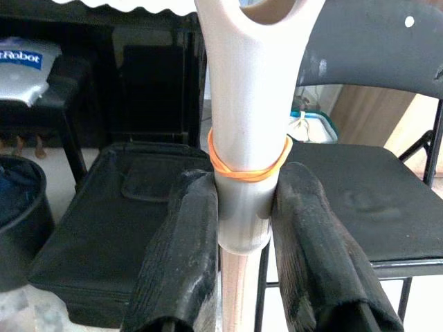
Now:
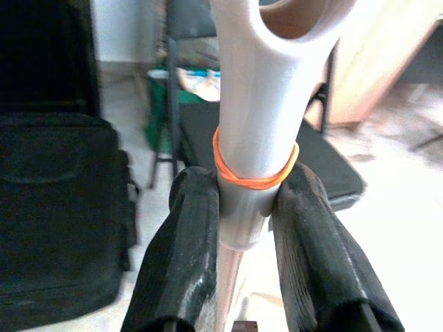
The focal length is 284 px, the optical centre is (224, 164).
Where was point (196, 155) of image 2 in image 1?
hidden
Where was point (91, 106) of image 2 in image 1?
[191, 138]
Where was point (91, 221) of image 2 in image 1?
hidden
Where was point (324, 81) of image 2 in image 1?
[432, 128]
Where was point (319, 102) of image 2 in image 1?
[422, 149]
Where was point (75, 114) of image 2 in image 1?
[180, 144]
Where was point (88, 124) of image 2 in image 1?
[190, 154]
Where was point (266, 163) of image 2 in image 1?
moved
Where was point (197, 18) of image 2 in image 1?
[304, 66]
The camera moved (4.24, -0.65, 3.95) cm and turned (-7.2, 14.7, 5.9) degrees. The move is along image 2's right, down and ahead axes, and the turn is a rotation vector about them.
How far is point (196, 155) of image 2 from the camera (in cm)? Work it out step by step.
Match in image 1: hidden, so can't triangulate
Depth by eye: about 56.3 cm
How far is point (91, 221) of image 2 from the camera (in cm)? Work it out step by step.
Match in image 1: hidden, so can't triangulate
Depth by eye: about 58.8 cm
